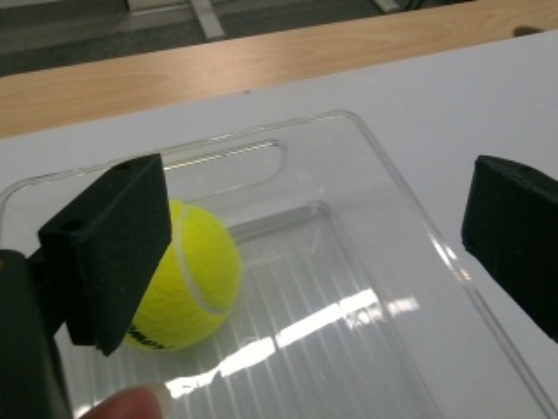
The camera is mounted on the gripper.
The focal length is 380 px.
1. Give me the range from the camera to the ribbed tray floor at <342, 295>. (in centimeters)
21.2 centimeters
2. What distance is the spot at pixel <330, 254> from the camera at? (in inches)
8.9 inches
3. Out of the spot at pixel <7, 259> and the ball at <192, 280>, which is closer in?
The spot at pixel <7, 259>
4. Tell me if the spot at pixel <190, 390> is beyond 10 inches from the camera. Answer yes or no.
No
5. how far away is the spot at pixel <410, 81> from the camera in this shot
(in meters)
0.324 meters
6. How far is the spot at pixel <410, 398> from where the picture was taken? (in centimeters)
18.3 centimeters
